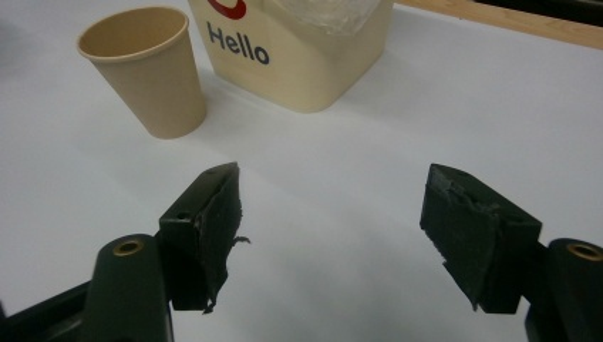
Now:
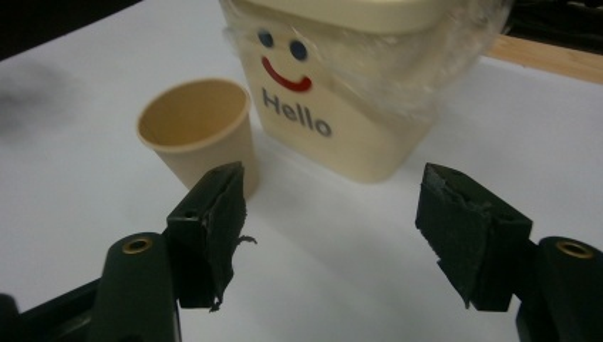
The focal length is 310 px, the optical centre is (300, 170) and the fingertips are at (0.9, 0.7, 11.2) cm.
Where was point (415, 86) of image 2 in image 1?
out of view
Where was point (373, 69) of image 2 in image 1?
out of view
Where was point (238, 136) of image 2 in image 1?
[177, 50]
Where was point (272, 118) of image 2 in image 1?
[219, 55]
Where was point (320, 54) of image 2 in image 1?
out of view
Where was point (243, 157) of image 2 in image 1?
[186, 82]
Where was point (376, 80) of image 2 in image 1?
out of view
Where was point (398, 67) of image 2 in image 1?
out of view
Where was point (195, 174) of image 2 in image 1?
[136, 90]
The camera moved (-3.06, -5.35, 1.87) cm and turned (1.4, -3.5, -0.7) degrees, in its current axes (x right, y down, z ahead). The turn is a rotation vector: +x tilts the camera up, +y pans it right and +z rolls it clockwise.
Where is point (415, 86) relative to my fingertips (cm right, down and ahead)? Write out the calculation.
Match in image 1: out of view, so can't triangulate
Depth: about 16.6 cm
Right of the camera = (x - centre x) * depth / focal length = (415 - 300) * 16.6 / 310 = 6.2 cm
Down from the camera = (y - centre y) * depth / focal length = (86 - 170) * 16.6 / 310 = -4.5 cm
Offset = (right, down, depth) - fingertips = (6.2, -4.5, 16.6) - (0.9, 0.7, 11.2) = (5.3, -5.2, 5.4) cm
If I closed now, would that point be between the fingertips? no
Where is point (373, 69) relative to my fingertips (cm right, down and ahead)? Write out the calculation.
Match in image 1: out of view, so can't triangulate
Depth: about 16.1 cm
Right of the camera = (x - centre x) * depth / focal length = (373 - 300) * 16.1 / 310 = 3.8 cm
Down from the camera = (y - centre y) * depth / focal length = (69 - 170) * 16.1 / 310 = -5.2 cm
Offset = (right, down, depth) - fingertips = (3.8, -5.2, 16.1) - (0.9, 0.7, 11.2) = (2.9, -5.9, 4.9) cm
If I closed now, would that point be between the fingertips? no
